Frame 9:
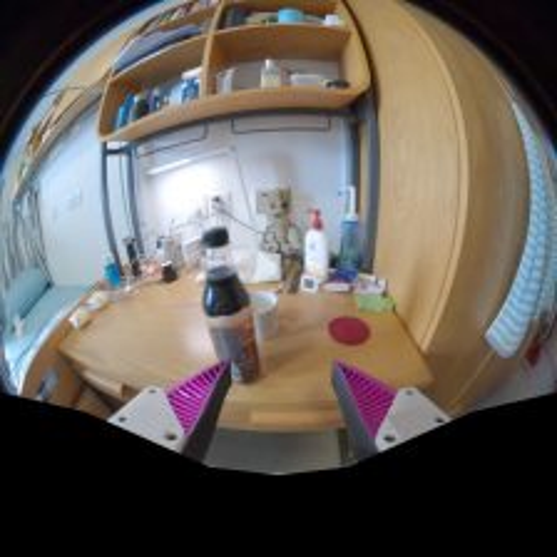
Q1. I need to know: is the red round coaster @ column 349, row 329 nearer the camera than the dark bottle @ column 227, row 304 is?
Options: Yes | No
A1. No

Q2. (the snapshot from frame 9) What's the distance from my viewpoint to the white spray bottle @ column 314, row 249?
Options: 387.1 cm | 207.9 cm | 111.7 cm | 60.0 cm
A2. 60.0 cm

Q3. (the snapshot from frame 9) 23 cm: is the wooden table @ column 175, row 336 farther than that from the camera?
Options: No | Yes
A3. Yes

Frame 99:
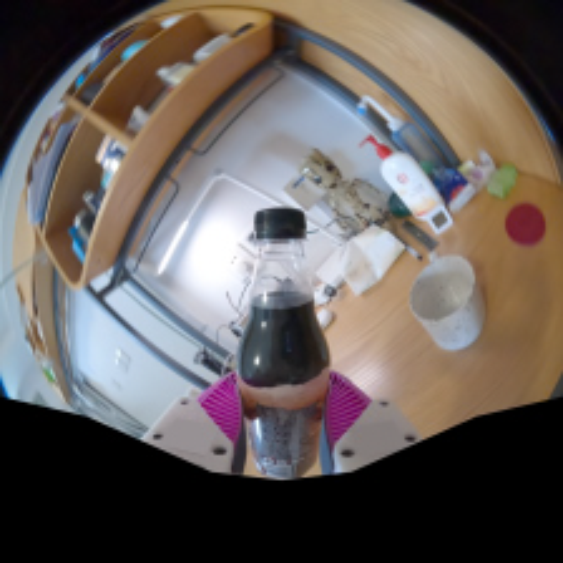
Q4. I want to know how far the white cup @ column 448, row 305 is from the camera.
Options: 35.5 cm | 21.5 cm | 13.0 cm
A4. 21.5 cm

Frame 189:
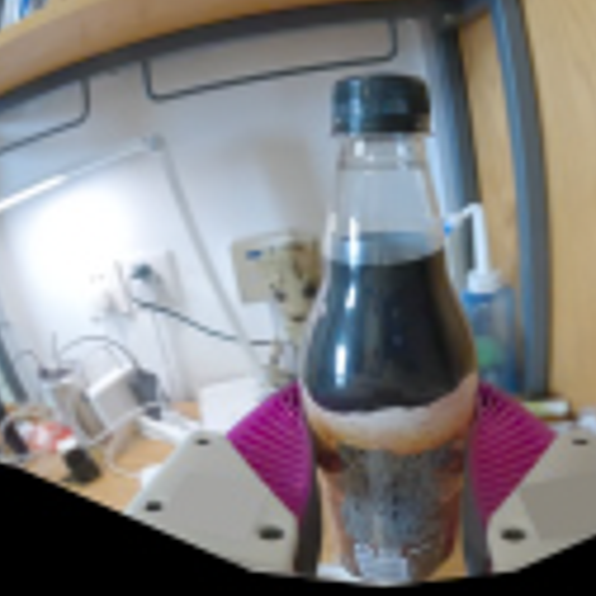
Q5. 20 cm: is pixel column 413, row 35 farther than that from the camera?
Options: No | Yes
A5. Yes

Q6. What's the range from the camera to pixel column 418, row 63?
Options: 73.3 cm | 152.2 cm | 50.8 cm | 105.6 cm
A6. 50.8 cm

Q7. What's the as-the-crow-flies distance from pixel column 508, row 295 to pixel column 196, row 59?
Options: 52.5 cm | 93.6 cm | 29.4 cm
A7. 52.5 cm

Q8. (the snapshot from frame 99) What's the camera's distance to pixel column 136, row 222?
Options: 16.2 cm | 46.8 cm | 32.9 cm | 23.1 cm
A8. 46.8 cm

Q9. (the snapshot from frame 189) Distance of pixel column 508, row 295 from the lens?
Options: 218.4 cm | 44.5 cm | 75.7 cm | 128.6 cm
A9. 44.5 cm

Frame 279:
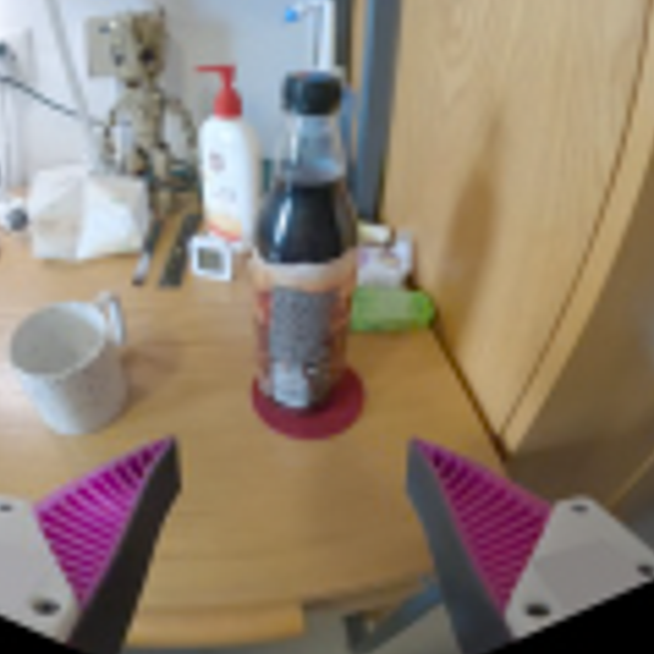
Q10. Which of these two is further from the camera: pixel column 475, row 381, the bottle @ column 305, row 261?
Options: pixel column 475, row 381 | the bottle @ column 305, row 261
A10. pixel column 475, row 381

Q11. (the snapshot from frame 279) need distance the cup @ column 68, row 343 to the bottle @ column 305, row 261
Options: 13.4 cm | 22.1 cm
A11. 22.1 cm

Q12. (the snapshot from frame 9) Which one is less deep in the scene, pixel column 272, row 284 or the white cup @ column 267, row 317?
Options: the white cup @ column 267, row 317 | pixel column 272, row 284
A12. the white cup @ column 267, row 317

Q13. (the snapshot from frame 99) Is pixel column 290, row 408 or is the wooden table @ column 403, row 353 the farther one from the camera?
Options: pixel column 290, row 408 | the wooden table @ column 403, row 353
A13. the wooden table @ column 403, row 353

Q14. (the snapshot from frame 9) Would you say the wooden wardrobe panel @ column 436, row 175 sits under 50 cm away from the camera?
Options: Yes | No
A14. Yes

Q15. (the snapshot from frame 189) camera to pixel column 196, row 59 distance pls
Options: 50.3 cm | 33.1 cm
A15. 50.3 cm

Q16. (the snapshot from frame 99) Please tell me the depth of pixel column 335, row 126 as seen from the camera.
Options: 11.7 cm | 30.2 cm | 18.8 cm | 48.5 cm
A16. 48.5 cm

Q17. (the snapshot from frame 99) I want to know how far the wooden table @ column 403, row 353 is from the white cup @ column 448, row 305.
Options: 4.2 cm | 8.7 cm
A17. 8.7 cm

